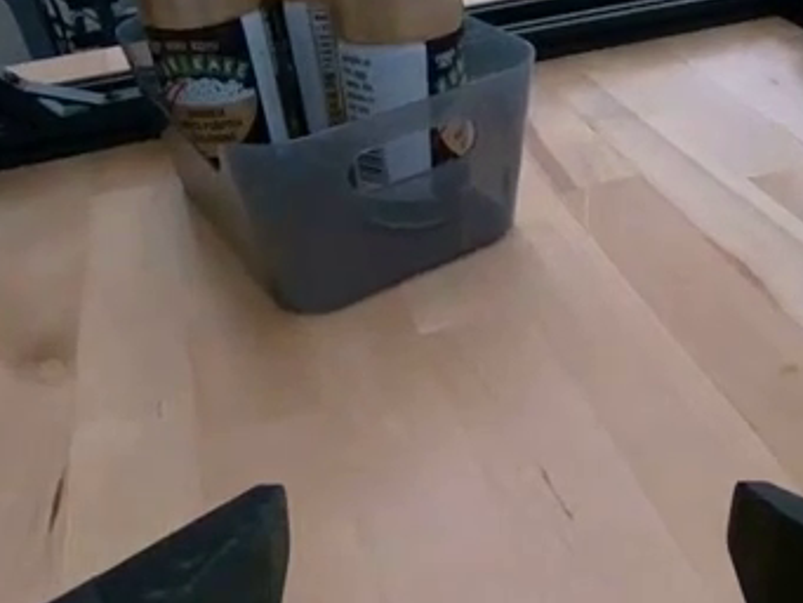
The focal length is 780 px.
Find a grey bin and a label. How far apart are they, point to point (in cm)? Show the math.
Grey bin: pixel (330, 241), depth: about 31.7 cm
Label: pixel (215, 62), depth: about 34.0 cm
Gap in the image plane: about 10.0 cm
Depth gap = 34.0 - 31.7 = 2.3 cm
Straight-line distance = sqrt(gap in the image plane^2 + depth gap^2) = sqrt(10.0^2 + 2.3^2) = 10.3 cm
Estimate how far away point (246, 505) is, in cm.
9.7
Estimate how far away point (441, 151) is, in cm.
32.0
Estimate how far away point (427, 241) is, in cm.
34.2
